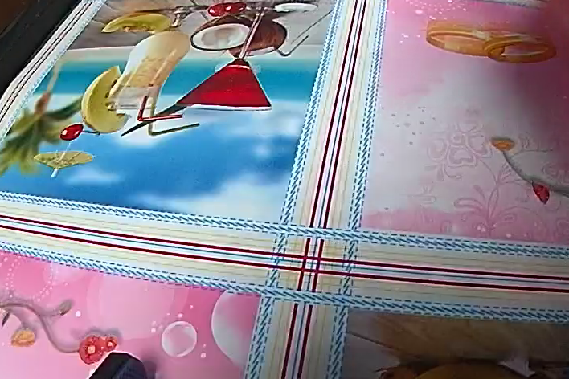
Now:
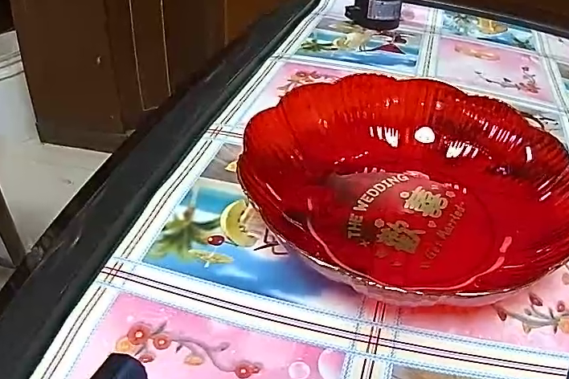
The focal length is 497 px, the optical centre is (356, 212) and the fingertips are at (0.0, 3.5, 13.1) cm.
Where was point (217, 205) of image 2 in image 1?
[81, 82]
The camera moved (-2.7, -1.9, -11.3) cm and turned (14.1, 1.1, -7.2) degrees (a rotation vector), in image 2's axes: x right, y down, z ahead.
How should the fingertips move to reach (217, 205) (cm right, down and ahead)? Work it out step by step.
Match in image 1: (81, 82)
Lens distortion: too large to triangulate
Depth by eye ~ 29.9 cm
Right of the camera ~ -8.6 cm
Down from the camera ~ -0.4 cm
Offset = (right, down, depth) - fingertips = (-8.6, -0.4, 29.9) - (0.0, 3.5, 13.1) = (-8.6, -3.9, 16.8) cm
If I closed now, would that point be between the fingertips? no
